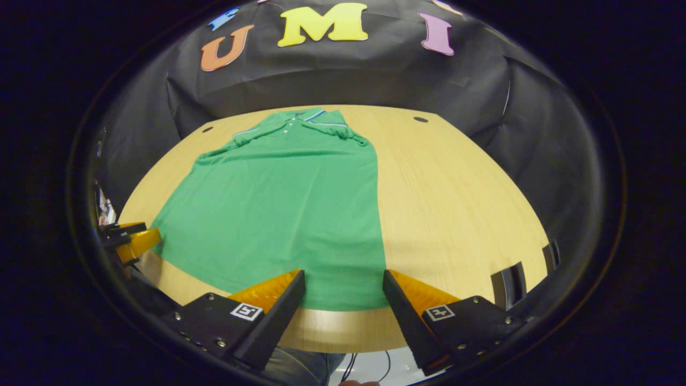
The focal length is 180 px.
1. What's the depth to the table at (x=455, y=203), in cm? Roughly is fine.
23 cm
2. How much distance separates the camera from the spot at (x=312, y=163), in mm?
295 mm
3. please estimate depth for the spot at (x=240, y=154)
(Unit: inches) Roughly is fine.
12 in
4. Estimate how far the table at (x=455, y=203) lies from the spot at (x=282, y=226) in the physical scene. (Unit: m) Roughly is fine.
0.26 m
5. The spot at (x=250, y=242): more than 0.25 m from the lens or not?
no
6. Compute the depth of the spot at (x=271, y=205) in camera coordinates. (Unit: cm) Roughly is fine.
23 cm
